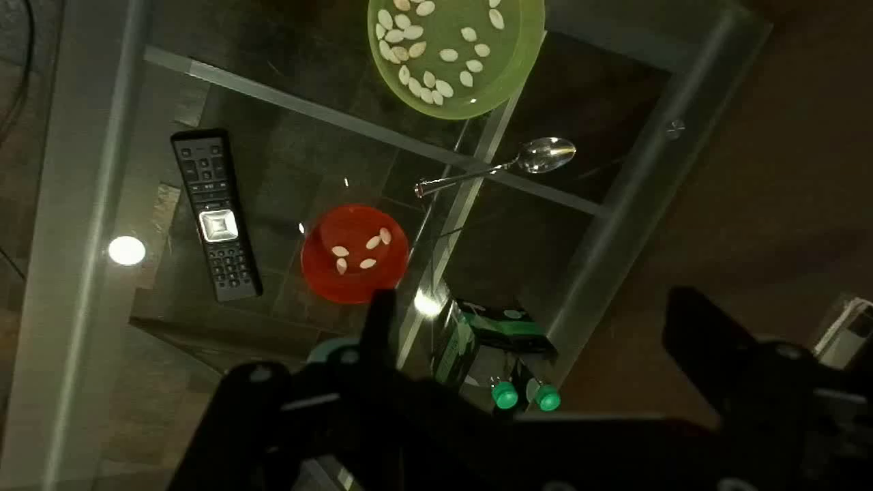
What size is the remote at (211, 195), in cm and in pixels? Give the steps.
Actual size ≈ 18.7 cm
Opposite edges: (197, 130), (235, 298)
Size in pixels = √((235 − 197)² + (298 − 130)²) = 172 px
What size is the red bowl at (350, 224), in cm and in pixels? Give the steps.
Actual size ≈ 12.2 cm
Opposite edges: (301, 254), (408, 254)
Size in pixels = 408 − 301 = 107 px
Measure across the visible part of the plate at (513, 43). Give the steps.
Actual size ≈ 17.3 cm
Opposite edges: (374, 59), (535, 59)
Size in pixels = 535 − 374 = 161 px
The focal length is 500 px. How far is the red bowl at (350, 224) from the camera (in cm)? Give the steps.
Distance from the camera = focal length × actual size / size in pixels = 500 × 12.2 / 107 = 57.0 cm
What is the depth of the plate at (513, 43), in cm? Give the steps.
Distance from the camera = focal length × actual size / size in pixels = 500 × 17.3 / 161 = 53.7 cm
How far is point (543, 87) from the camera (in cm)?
58.7
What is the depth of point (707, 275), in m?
0.645
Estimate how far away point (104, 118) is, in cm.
49.8
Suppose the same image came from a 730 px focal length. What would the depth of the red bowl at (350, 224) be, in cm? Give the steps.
Distance from the camera = focal length × actual size / size in pixels = 730 × 12.2 / 107 = 83.2 cm
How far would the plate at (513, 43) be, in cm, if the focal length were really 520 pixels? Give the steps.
Distance from the camera = focal length × actual size / size in pixels = 520 × 17.3 / 161 = 55.9 cm
